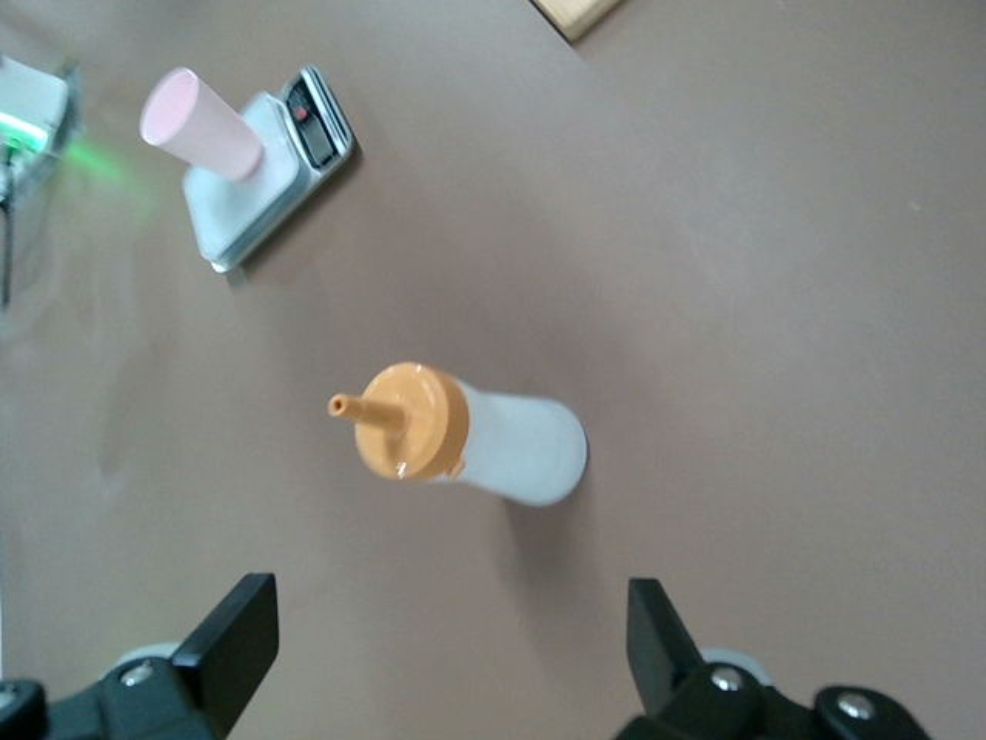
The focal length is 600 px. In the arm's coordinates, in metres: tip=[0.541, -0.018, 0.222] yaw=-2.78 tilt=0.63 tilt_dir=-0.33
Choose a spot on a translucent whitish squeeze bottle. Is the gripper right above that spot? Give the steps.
Translucent whitish squeeze bottle: pixel (425, 424)
Going straight down, the gripper lands at: (659, 558)
Offset right in the picture ≈ -0.056 m
Offset up in the picture ≈ 0.062 m
Picture right, in the arm's axes = (cos(yaw), sin(yaw)) = (cos(-2.78), sin(-2.78)) = (-0.935, -0.354)
Picture up, in the arm's axes = (-sin(yaw), cos(yaw)) = (0.354, -0.935)
Move = offset right * picture right + offset up * picture up = -0.056 * (-0.935, -0.354) + 0.062 * (0.354, -0.935) = (0.074, -0.038) m
Goal = tip + move = (0.541, -0.018) + (0.074, -0.038) = (0.615, -0.056) m
Length of the move = sqrt(0.074^2 + (-0.038)^2) = 0.083 m
Lined up (within 0.02 m)? 0.083 >= 0.02, so no
